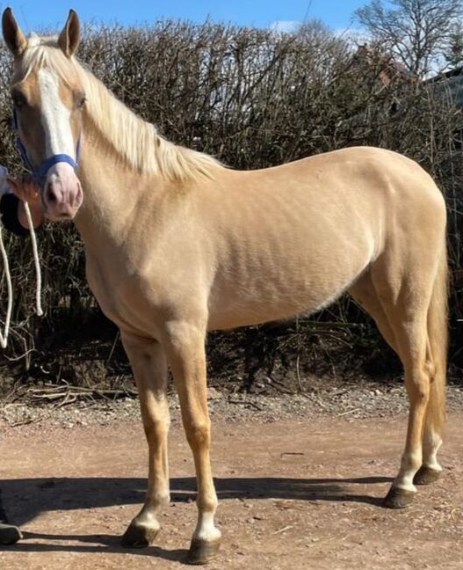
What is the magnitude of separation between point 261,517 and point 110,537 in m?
0.75

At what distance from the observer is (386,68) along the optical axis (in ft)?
21.3

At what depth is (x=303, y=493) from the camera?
148 inches

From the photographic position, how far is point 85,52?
232 inches

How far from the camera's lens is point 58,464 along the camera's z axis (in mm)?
4410

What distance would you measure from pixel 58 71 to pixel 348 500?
2.55 m

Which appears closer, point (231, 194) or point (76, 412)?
point (231, 194)

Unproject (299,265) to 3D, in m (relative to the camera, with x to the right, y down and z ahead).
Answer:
(0.33, -0.10, 3.39)

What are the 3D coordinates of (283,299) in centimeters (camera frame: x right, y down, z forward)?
(26, 7, 340)

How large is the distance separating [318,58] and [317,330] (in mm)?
2504

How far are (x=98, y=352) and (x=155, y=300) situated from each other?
10.9 feet

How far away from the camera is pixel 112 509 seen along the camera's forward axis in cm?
362

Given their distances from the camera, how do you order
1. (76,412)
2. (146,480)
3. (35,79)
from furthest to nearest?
(76,412) > (146,480) > (35,79)

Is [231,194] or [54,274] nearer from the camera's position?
[231,194]

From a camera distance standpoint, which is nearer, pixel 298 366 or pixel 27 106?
pixel 27 106

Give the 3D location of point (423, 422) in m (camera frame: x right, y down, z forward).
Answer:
(1.10, 0.78, 3.91)

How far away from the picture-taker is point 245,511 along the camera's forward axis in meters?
3.52

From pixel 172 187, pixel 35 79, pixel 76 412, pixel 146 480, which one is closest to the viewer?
pixel 35 79

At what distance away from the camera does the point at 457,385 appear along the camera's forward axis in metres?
5.97

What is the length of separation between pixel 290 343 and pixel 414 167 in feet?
8.70

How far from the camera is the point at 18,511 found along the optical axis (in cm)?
362

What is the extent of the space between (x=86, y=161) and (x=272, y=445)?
250cm

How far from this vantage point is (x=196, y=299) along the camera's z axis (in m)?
3.01
